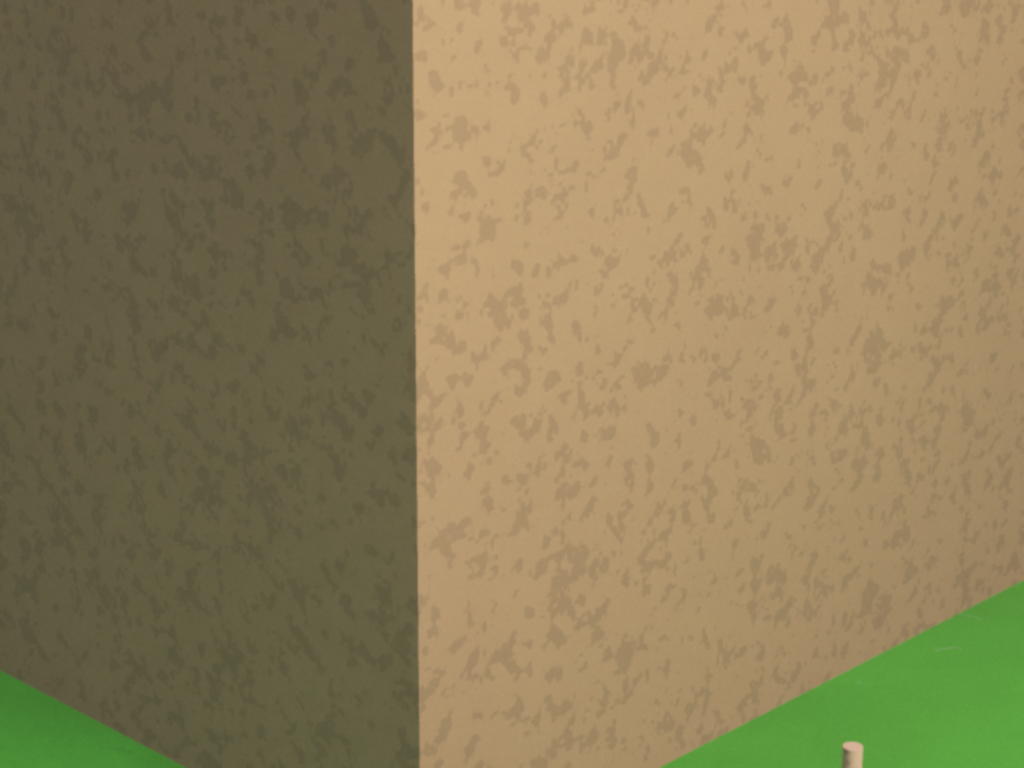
The surface at (312, 99) sits 33.0 centimeters from the camera.
The surface at (934, 359) sits 43.9 centimeters from the camera.
The surface at (468, 28) sits 32.0 centimeters from the camera.
The surface at (343, 204) sits 33.0 centimeters from the camera.
The surface at (76, 98) sits 37.6 centimeters from the camera.
The surface at (476, 379) sits 33.7 centimeters from the camera.
The surface at (934, 359) and the surface at (76, 98) are 18.6 centimeters apart.
